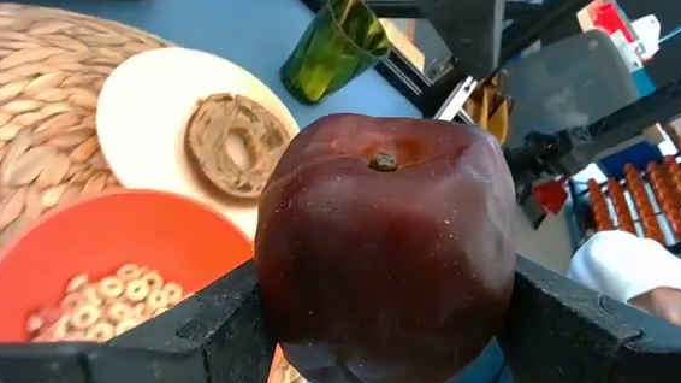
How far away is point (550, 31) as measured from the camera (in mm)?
555

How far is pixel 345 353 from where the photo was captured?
0.079 meters

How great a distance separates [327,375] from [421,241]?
1.56 inches

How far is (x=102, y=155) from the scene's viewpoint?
0.290 meters

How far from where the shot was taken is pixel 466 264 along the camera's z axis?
69 millimetres

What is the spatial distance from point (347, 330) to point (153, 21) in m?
0.408

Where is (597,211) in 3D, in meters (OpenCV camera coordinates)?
(2.401, 0.186, 3.542)

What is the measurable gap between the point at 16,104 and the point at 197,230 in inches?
6.08

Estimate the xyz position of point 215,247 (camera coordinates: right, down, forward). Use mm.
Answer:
(-83, 37, 261)

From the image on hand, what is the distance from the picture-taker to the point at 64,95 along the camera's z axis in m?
0.293

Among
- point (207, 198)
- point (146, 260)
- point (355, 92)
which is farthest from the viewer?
point (355, 92)

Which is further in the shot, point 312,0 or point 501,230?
point 312,0

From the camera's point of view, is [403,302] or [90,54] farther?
[90,54]

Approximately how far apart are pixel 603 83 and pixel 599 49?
0.164m

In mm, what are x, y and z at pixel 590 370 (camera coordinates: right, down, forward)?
(42, 30, 63)

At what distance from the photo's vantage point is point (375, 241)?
0.069 meters

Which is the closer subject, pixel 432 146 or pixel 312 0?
pixel 432 146

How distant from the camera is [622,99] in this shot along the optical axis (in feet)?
3.519

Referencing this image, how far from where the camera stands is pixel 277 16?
521 mm

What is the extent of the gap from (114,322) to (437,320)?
0.728 feet

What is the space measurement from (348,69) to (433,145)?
367 mm

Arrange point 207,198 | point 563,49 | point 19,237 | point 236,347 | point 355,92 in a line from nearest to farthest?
point 236,347, point 19,237, point 207,198, point 355,92, point 563,49

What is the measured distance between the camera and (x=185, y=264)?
0.878ft
